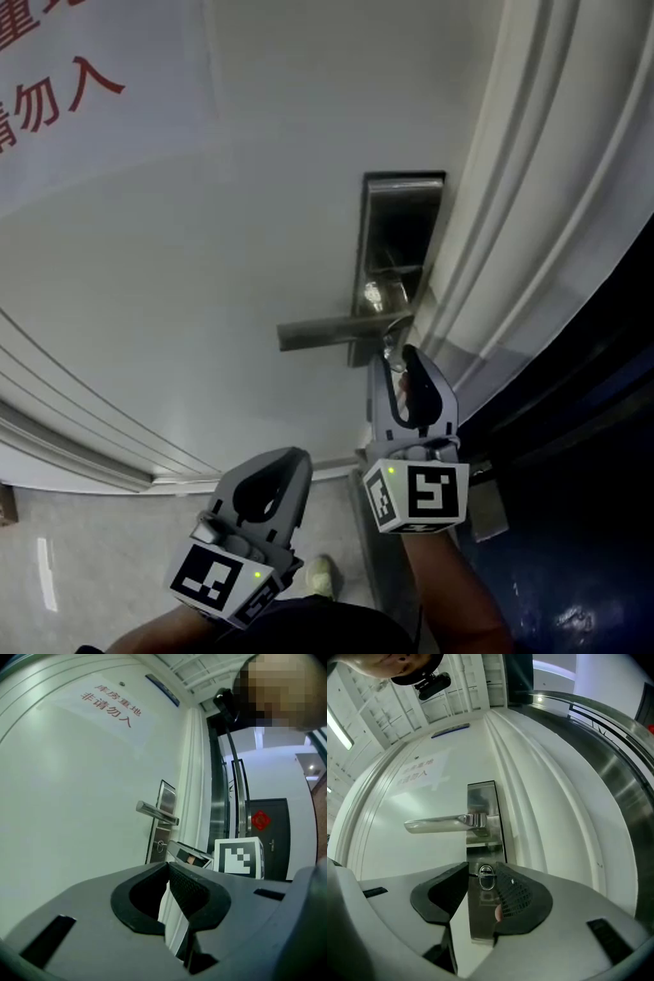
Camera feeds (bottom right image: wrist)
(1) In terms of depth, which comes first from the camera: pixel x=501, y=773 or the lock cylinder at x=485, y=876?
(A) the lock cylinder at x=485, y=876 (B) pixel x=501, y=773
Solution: (A)
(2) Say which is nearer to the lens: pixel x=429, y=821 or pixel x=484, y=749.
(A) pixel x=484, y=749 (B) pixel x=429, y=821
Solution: (B)
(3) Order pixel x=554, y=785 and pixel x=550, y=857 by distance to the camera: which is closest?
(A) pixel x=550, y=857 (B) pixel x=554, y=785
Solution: (A)
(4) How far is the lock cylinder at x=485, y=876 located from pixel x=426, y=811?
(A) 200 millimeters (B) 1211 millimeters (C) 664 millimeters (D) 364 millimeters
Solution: (A)
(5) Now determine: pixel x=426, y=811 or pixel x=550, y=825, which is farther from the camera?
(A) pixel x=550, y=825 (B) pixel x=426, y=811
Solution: (B)
